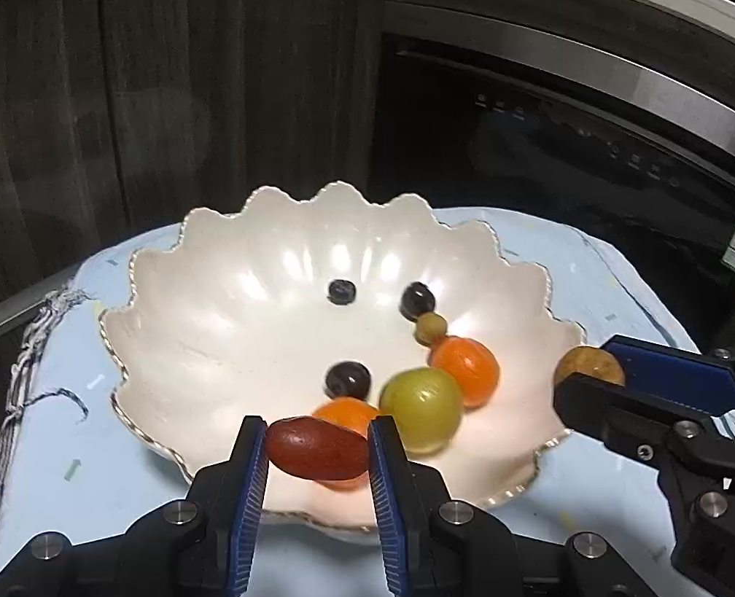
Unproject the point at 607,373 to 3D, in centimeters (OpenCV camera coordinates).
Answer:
(7.8, 2.3, 12.9)

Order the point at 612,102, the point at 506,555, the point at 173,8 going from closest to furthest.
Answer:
the point at 506,555, the point at 173,8, the point at 612,102

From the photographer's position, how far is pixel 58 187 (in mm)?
369

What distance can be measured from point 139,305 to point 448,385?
18.5cm

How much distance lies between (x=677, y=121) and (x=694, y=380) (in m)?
0.43

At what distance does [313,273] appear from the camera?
353 mm

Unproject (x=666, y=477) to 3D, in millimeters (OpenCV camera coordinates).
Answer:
(76, 43, 87)

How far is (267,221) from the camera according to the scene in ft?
1.12

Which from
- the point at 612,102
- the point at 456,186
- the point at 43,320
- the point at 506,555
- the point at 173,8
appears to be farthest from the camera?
the point at 456,186

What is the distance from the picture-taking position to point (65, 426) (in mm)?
222

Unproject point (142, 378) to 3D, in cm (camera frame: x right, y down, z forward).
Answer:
(-11.9, 4.3, 21.5)

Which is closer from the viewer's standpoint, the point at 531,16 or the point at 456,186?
the point at 531,16

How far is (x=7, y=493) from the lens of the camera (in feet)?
0.57

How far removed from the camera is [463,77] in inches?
21.44

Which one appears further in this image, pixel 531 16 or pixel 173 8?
pixel 531 16

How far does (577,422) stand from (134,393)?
0.19m

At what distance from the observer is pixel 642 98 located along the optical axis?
40.8 centimetres

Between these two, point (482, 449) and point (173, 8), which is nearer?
point (482, 449)

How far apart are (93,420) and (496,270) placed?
0.30 metres

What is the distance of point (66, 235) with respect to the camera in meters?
0.40

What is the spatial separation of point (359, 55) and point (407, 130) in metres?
0.14

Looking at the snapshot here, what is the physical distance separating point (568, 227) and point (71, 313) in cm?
50.9

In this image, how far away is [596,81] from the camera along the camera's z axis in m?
0.43
